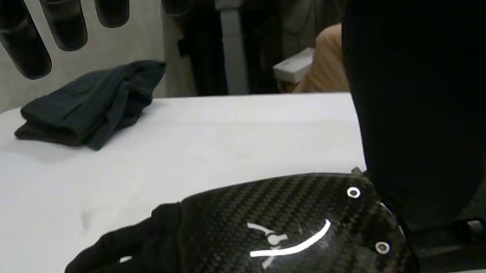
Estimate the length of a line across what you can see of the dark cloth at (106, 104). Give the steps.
True size ~ 25.0 cm
Opposite edges: (36, 139), (161, 77)
Apparent size = sqrt((161 - 36)**2 + (139 - 77)**2) = 140 px
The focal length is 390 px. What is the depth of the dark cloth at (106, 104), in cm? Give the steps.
Distance from the camera = focal length * true size / apparent size = 390 * 25.0 / 140 = 69.6 cm
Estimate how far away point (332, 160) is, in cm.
47.3
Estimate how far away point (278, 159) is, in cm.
49.9
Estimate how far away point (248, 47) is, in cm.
175.9
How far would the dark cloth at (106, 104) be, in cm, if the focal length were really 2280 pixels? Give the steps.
Distance from the camera = focal length * true size / apparent size = 2280 * 25.0 / 140 = 407.1 cm
